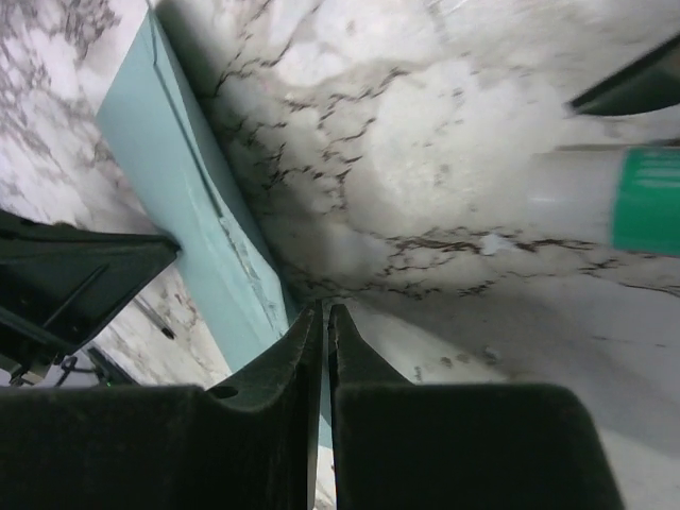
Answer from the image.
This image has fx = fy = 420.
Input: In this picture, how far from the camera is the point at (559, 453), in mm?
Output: 31 millimetres.
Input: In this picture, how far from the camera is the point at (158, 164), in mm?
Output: 213 millimetres.
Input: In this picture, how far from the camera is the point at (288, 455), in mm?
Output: 58 millimetres.
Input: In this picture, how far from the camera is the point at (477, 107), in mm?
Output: 100 millimetres.
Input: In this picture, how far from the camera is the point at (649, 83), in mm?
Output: 64 millimetres.
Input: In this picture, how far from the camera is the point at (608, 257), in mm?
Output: 95 millimetres.
